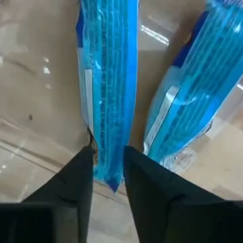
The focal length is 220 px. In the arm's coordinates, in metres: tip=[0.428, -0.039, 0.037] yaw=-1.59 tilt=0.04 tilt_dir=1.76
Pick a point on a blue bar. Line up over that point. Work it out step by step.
Blue bar: pixel (107, 80)
Going straight down, the gripper lands at: (113, 153)
Gap right in the picture ≈ -0.004 m
Gap up in the picture ≈ 0.039 m
Picture right, in the arm's axes = (cos(yaw), sin(yaw)) = (cos(-1.59), sin(-1.59)) = (-0.019, -1.000)
Picture up, in the arm's axes = (-sin(yaw), cos(yaw)) = (1.000, -0.019)
Move = gap right × picture right + gap up × picture up = -0.004 × (-0.019, -1.000) + 0.039 × (1.000, -0.019) = (0.039, 0.003) m
Goal = tip + move = (0.428, -0.039) + (0.039, 0.003) = (0.467, -0.036) m
Distance to move = √(0.039² + 0.003²) = 0.039 m
Already lined up (within 0.02 m)? 0.039 ≥ 0.02, so no
